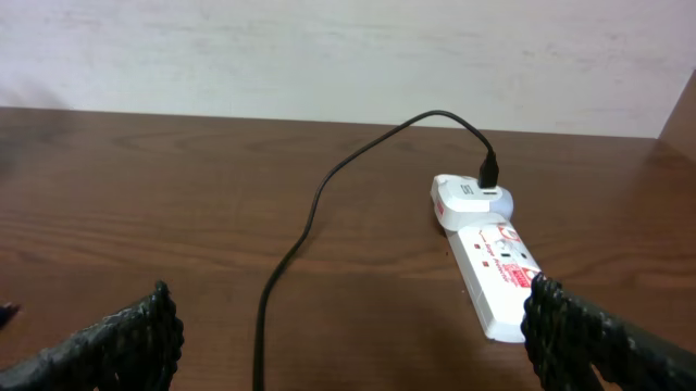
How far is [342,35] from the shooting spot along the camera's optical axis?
0.532 metres

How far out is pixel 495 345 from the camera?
0.857 feet

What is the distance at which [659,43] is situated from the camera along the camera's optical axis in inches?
21.19

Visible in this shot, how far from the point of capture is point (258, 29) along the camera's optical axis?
0.527 m

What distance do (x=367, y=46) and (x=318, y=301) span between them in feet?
1.339

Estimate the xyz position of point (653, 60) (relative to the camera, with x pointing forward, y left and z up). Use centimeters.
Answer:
(55.1, -48.6, 21.1)

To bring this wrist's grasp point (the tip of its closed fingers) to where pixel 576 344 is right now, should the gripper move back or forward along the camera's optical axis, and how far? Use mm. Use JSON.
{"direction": "back", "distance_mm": 22}

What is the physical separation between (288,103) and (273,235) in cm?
30.4

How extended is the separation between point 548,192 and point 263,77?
0.449m

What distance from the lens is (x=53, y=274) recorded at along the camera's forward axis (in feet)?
0.983

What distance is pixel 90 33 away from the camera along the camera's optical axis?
0.528 meters

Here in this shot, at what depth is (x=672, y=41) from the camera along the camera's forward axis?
1.763 feet

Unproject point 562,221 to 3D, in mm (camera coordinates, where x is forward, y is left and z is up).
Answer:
(399, -248, -31)

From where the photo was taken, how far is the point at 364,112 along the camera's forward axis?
23.58 inches

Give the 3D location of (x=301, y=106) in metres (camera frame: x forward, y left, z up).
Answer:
(0.592, 0.072, 0.146)

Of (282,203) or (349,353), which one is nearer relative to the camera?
(349,353)

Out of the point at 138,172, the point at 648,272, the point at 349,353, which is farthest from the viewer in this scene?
the point at 138,172

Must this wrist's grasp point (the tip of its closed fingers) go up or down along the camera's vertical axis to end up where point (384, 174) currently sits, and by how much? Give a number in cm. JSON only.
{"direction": "up", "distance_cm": 6.1}

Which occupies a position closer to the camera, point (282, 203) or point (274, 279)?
point (274, 279)

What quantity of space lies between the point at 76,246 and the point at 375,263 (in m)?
0.282

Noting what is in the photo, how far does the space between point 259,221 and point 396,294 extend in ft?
0.537

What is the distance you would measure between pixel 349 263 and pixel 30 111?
62.9cm

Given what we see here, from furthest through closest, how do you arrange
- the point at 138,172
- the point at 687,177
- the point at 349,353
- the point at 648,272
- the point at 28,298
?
the point at 687,177 > the point at 138,172 > the point at 648,272 > the point at 28,298 > the point at 349,353

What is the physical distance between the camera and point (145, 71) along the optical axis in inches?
21.98

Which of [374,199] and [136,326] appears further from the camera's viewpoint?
[374,199]

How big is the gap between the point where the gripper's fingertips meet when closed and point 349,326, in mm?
188

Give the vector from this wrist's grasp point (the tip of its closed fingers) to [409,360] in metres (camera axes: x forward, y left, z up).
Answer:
(0.154, -0.046, -0.083)
